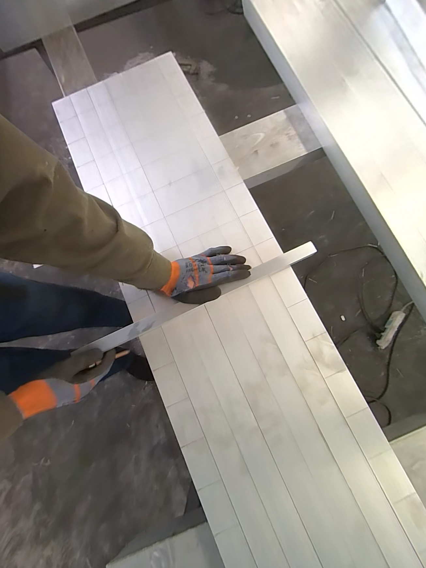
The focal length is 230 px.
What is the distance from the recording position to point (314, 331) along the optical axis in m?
0.461

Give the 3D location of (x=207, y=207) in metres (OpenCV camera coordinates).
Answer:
(-0.012, -0.174, 0.527)

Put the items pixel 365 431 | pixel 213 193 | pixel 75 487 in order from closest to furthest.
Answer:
pixel 365 431 < pixel 213 193 < pixel 75 487

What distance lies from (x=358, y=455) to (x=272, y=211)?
105.6cm

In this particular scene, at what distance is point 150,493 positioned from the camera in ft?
3.283

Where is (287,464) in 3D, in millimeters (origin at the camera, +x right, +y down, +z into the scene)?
(136, 329, 423)

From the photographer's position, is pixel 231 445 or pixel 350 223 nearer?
pixel 231 445

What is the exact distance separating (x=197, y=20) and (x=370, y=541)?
242.0cm

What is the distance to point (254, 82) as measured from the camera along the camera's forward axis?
1381 millimetres

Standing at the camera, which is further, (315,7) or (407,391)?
(407,391)

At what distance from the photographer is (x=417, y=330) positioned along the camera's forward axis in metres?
1.073

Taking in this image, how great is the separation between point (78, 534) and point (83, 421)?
441mm

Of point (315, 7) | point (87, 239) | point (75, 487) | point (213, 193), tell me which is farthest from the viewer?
point (75, 487)

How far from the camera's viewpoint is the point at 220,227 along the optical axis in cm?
51.8

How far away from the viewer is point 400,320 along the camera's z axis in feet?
3.491

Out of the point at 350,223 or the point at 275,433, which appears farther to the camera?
the point at 350,223

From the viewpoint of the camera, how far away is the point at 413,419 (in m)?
0.479

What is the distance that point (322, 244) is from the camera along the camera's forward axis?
119.1cm

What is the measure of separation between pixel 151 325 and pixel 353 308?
3.432 ft

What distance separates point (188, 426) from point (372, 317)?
1056mm

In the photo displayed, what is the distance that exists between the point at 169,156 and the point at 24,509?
1.534 metres

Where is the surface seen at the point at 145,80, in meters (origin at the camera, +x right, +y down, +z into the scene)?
(-0.175, -0.527, 0.601)

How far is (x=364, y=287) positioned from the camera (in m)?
1.145
